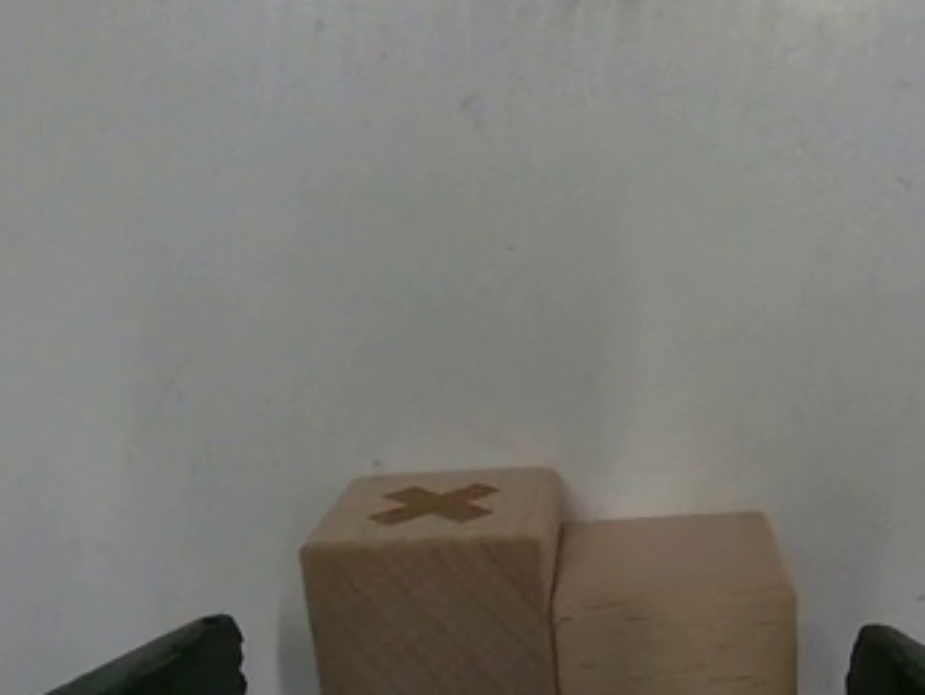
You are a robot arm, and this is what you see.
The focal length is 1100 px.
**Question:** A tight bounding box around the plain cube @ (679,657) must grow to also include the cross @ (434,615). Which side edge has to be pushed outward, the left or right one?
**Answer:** Left.

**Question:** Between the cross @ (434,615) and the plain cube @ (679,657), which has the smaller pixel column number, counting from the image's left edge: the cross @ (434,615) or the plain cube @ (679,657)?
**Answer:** The cross.

